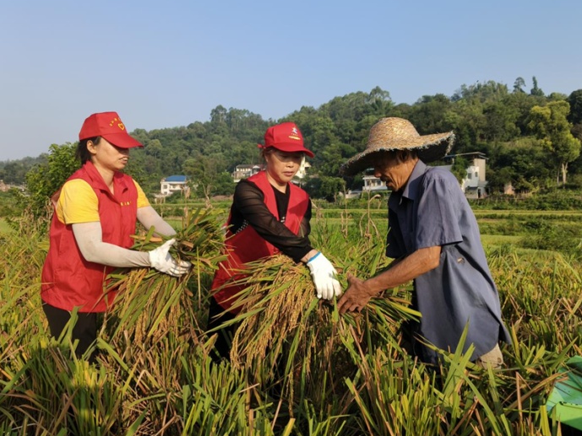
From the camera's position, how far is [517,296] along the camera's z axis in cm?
317

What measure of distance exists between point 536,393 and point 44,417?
5.98 feet

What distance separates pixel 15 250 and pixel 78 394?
4.37m

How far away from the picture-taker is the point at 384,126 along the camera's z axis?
2033mm

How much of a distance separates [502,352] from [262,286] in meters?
1.12

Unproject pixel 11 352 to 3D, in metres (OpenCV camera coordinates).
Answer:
(-1.29, 0.62, 2.15)

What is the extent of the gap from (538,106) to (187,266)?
6238cm

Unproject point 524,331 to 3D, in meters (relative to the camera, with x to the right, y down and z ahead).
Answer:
(1.32, 0.64, 2.63)

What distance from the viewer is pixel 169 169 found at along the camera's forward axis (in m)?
75.5

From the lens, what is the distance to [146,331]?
7.27ft

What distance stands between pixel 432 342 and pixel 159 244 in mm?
1314

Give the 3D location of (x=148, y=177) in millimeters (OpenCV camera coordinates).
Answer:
(-4013, -1141, 13013)

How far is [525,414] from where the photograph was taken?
5.56 ft

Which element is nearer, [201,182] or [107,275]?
[107,275]

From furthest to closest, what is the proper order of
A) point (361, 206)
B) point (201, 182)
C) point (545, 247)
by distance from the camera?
point (361, 206) → point (545, 247) → point (201, 182)

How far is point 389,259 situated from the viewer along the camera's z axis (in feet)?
9.08

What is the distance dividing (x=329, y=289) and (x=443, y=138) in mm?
797

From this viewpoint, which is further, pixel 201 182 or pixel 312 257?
pixel 201 182

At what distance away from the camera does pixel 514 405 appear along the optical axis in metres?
1.62

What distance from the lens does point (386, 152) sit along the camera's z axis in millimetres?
2011

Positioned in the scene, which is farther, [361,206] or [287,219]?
[361,206]

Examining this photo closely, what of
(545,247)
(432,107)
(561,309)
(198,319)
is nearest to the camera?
(198,319)

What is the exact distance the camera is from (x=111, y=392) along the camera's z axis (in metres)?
1.79
